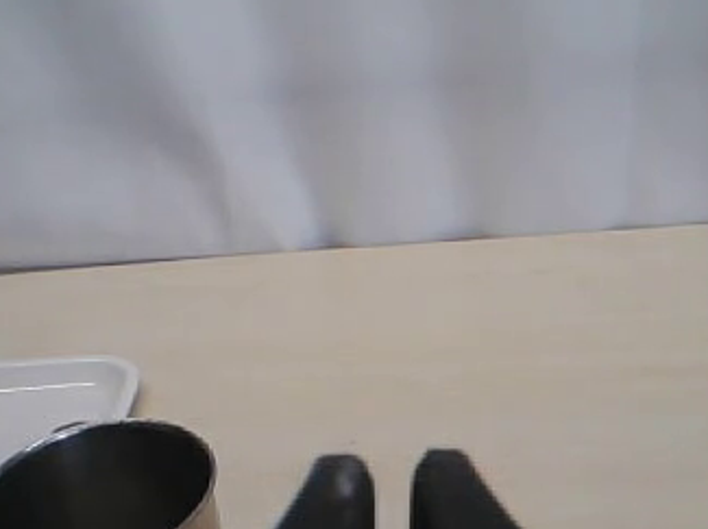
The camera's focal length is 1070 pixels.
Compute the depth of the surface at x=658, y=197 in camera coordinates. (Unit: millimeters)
701
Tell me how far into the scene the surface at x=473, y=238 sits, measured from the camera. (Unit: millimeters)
718
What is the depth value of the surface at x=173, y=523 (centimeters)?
39.6
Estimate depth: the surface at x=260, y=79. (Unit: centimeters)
67.5
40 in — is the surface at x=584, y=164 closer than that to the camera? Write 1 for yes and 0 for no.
1
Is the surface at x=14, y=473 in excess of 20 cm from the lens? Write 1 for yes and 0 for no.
1
